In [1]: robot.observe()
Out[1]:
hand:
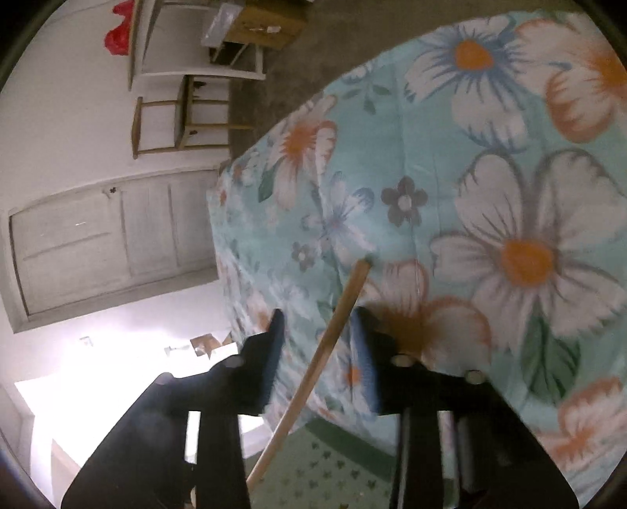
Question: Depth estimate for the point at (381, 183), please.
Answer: about 0.08 meters

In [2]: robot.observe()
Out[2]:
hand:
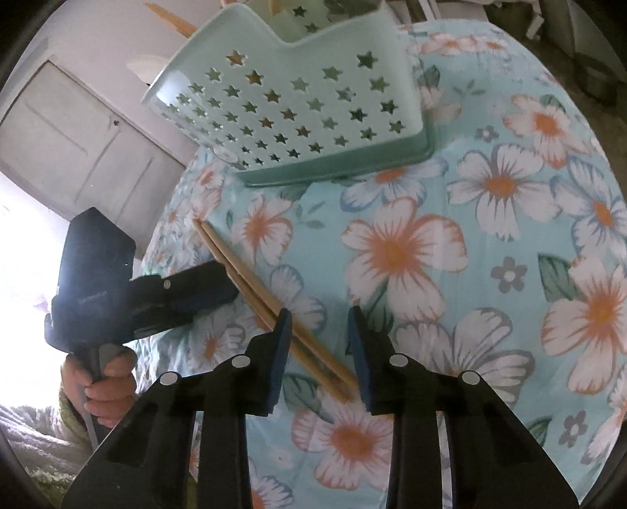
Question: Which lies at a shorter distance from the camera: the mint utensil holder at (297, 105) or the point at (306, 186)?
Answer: the mint utensil holder at (297, 105)

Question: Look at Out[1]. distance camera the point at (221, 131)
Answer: about 1.33 meters

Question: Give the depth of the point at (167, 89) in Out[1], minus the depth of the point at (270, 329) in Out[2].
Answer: 0.90 meters

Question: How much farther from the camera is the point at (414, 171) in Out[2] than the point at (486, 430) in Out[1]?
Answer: 0.08 meters

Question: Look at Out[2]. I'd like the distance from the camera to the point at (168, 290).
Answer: about 0.12 meters

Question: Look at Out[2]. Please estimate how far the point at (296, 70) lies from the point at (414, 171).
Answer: about 0.08 meters

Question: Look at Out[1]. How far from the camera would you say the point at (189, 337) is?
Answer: about 1.50 meters

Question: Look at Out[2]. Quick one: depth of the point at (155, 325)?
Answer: about 0.16 meters

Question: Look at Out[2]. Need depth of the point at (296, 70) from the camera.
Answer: about 0.09 meters

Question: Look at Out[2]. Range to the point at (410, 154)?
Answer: about 0.13 meters

